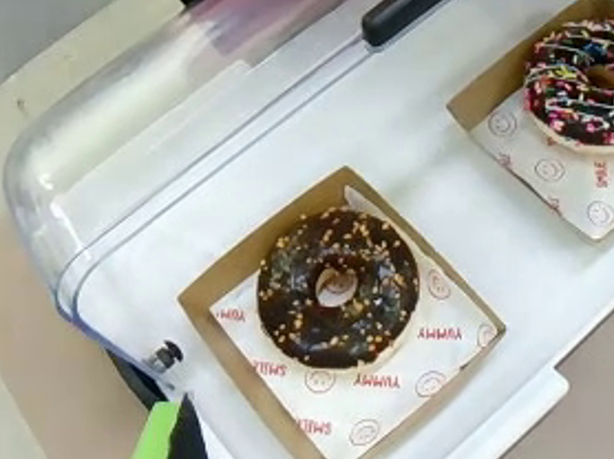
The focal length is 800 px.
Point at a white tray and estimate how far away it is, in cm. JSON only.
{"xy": [555, 283], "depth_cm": 45.4}
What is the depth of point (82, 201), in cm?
50.0
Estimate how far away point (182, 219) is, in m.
0.503
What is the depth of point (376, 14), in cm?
51.2
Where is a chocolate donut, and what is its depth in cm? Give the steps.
Pixel: (347, 334)
Edges: (301, 360), (373, 216)
Apparent size = sqrt((373 - 301)^2 + (360 - 216)^2) = 161 px
True size ≈ 9.0 cm
Distance = focal length * true size / apparent size = 800 * 9.0 / 161 = 44.7 cm
